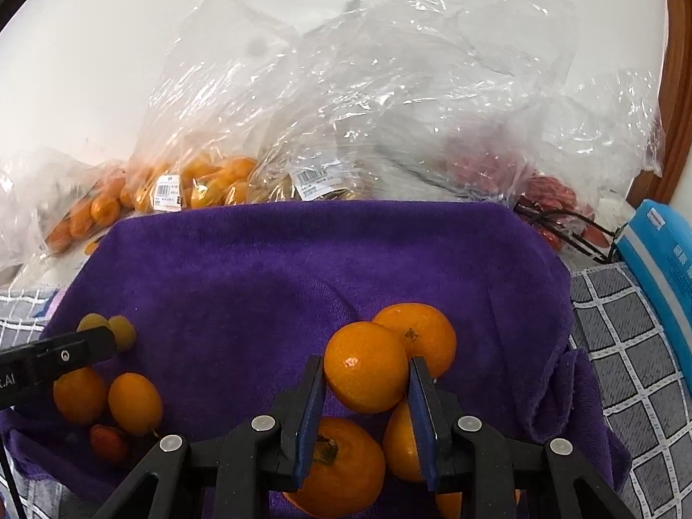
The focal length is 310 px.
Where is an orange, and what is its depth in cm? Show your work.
Location: (364, 356)
Opposite edges: (366, 322), (366, 412)
Size in the image = 412 - 322 = 90 px
Physical size: about 3.3 cm
Depth = focal length * physical size / size in the image = 310 * 3.3 / 90 = 11.4 cm
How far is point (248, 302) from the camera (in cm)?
18.7
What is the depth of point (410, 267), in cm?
20.7
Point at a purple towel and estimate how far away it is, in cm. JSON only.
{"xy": [230, 297], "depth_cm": 18.9}
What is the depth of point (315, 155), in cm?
22.5
